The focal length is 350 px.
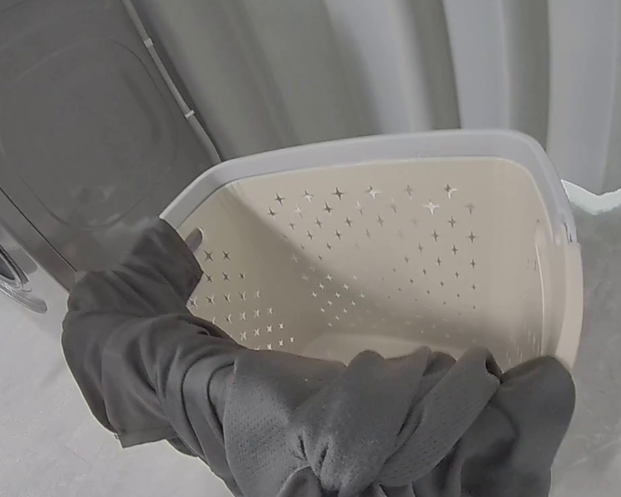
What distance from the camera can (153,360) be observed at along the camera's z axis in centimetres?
24.3

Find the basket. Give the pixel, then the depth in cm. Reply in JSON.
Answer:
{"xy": [378, 229], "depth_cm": 41.0}

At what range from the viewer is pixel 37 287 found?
495 millimetres

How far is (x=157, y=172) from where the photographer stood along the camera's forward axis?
1.932ft

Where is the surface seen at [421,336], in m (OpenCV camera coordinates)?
(0.176, 0.136, 0.521)

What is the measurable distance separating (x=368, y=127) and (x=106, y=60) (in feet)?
1.786

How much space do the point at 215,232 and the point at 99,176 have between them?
0.752 ft

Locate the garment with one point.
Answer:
[284,404]

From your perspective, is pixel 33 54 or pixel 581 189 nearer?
pixel 33 54

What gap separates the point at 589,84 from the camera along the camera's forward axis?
19.36 inches

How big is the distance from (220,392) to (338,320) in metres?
0.388

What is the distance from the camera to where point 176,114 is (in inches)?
24.57

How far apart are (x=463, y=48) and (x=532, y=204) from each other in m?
0.473

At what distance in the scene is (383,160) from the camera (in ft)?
1.144

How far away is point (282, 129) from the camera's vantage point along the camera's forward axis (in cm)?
79.7

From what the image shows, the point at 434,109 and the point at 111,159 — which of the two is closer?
the point at 111,159

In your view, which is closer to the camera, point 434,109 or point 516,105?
point 516,105

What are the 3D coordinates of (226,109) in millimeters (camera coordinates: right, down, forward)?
(-192, -319, 770)

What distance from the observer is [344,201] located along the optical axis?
1.320 feet
